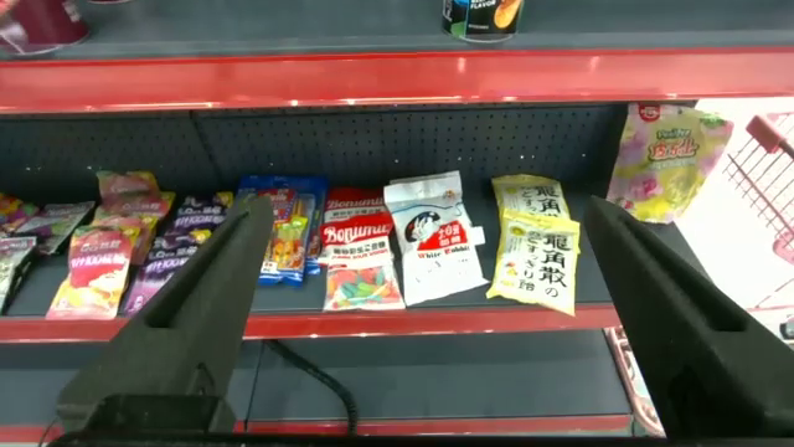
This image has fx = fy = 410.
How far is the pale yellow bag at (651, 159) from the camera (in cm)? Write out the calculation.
Actual size ≈ 15.3 cm
Opposite edges: (618, 151), (708, 173)
Size in the image = √((708 - 618)² + (173 - 151)²) = 93 px
Distance from the camera = focal length · actual size / size in the image = 410 · 15.3 / 93 = 67.5 cm
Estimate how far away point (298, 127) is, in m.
0.736
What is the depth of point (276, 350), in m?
1.008
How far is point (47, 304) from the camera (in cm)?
66.8
